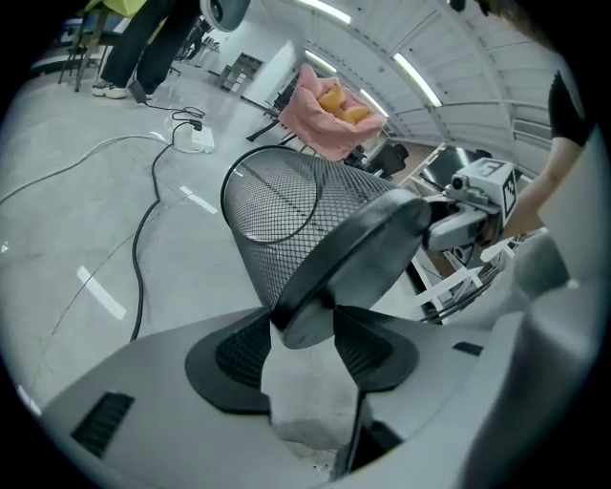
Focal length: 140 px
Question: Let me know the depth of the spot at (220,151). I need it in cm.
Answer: 50.1 centimeters

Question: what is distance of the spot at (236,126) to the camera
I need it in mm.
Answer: 856 millimeters

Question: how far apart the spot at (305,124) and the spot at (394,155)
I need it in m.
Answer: 1.884 meters

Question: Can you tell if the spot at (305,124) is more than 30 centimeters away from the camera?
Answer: Yes

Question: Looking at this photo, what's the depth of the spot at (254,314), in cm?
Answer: 7.2 centimeters

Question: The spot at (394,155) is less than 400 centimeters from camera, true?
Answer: Yes

